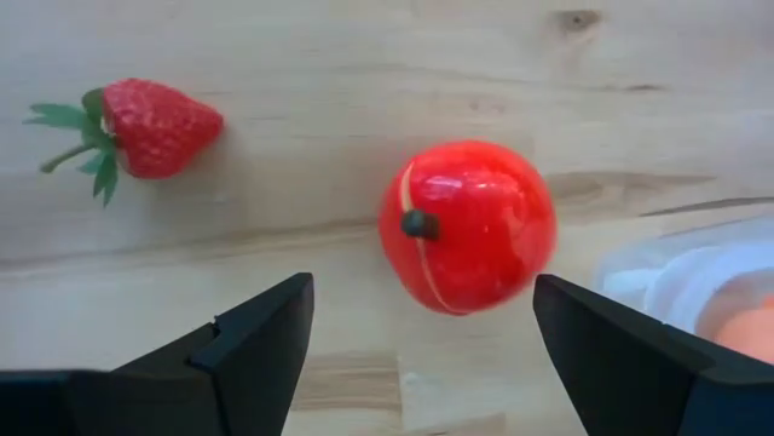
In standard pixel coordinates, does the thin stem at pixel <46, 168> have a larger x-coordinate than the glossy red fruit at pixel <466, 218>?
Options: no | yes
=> no
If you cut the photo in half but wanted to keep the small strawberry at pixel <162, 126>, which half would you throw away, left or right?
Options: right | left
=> right
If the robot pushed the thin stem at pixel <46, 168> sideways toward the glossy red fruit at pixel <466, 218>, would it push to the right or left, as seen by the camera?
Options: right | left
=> right
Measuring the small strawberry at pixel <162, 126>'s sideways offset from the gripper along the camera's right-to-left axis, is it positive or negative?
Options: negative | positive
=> positive
